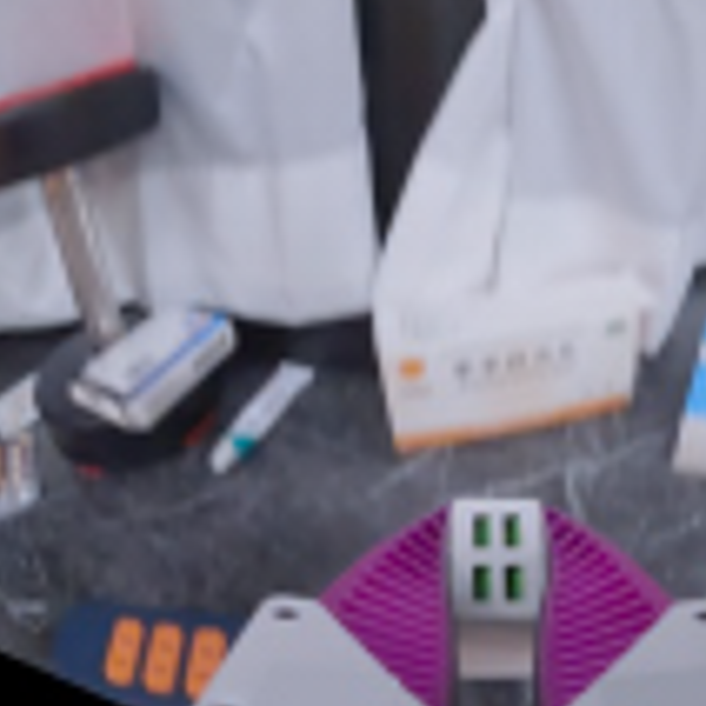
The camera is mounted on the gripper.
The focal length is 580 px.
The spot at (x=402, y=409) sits 37.1 centimetres from the camera.
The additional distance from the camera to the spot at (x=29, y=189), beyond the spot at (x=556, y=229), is 8.5 centimetres.
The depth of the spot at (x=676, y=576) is 26.1 centimetres.
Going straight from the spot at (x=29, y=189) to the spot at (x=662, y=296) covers 54.2 centimetres.
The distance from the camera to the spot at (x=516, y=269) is 38.7 centimetres.
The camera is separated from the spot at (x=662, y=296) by 37.3 centimetres.
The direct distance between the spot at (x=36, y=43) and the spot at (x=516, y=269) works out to 41.7 centimetres.
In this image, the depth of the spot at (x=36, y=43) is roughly 35.8 centimetres.
